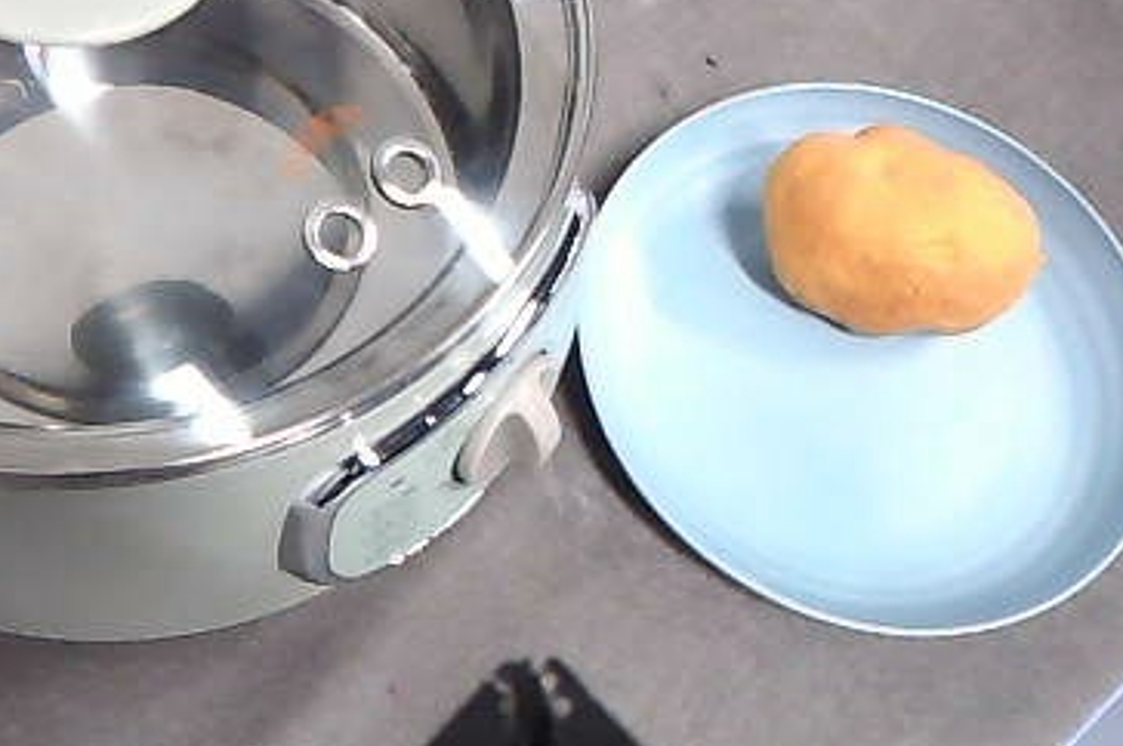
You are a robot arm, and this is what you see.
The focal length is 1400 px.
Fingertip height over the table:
0.28 meters
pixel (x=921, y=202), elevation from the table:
0.06 meters
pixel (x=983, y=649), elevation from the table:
0.00 meters
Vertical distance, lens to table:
0.41 meters
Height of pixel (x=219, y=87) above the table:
0.07 meters
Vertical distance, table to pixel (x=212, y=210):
0.06 meters
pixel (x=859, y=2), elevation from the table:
0.00 meters
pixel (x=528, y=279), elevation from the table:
0.12 meters
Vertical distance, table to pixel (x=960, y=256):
0.05 meters
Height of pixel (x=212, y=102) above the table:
0.07 meters
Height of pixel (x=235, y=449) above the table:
0.13 meters
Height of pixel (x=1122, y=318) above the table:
0.02 meters
